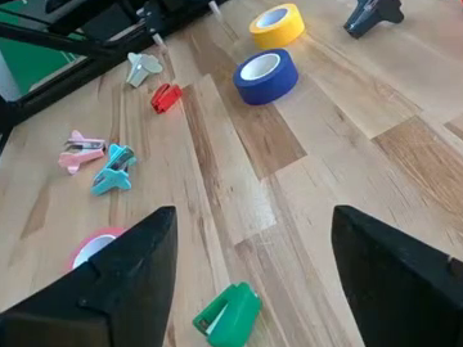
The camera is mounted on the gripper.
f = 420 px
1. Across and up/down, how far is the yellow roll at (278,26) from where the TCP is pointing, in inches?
right: 2.2 inches; up: 0.9 inches
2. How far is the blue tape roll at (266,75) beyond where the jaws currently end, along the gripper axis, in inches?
11.9 inches
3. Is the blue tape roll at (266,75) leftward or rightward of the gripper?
right
